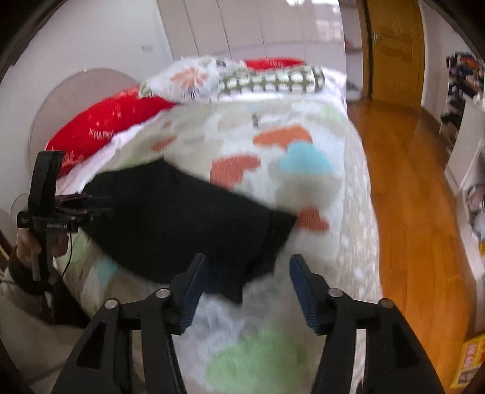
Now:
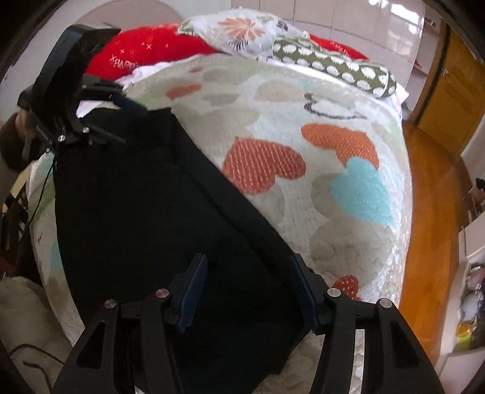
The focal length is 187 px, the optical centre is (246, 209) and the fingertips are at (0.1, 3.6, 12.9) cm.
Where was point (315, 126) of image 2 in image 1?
[262, 134]
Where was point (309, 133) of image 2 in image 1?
[260, 140]
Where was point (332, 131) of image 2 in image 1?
[275, 133]
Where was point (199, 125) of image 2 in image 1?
[185, 162]
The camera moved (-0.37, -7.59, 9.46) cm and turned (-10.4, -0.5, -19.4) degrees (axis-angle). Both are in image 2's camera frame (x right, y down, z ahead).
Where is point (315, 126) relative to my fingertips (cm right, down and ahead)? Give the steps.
In image 1: (262, 134)
Lens distortion: too large to triangulate
Depth by eye ≈ 23.4 cm
Right of the camera ≈ 9.7 cm
Down from the camera ≈ -11.8 cm
Offset = (right, down, depth) − fingertips = (9.7, -11.8, 23.4) − (0.1, 3.6, 12.9) = (9.6, -15.4, 10.5) cm
If I closed now, would that point be between the fingertips? no
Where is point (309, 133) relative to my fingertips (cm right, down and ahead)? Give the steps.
In image 1: (260, 140)
Lens distortion: too large to triangulate
Depth by eye ≈ 22.3 cm
Right of the camera ≈ 8.3 cm
Down from the camera ≈ -10.0 cm
Offset = (right, down, depth) − fingertips = (8.3, -10.0, 22.3) − (0.1, 3.6, 12.9) = (8.2, -13.6, 9.4) cm
If I closed now, would that point be between the fingertips? no
